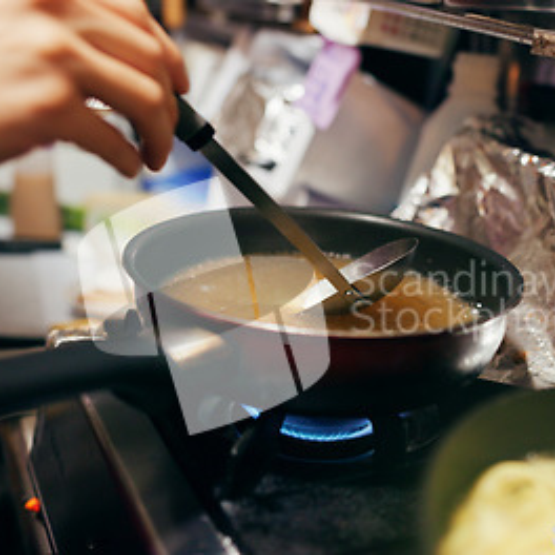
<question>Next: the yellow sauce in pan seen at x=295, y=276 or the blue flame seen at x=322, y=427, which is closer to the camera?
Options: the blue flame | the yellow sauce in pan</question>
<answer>the blue flame</answer>
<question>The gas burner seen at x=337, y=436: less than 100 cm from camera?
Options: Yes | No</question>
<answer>Yes</answer>
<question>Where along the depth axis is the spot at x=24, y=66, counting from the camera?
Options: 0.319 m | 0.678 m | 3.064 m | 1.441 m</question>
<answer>0.319 m</answer>
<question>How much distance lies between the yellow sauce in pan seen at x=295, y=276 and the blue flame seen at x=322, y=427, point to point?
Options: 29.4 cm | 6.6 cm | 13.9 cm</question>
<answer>13.9 cm</answer>
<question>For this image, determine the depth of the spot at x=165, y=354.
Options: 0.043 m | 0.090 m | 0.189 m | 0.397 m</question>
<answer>0.397 m</answer>
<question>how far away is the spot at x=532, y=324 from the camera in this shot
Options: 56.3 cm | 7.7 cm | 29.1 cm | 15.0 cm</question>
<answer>56.3 cm</answer>
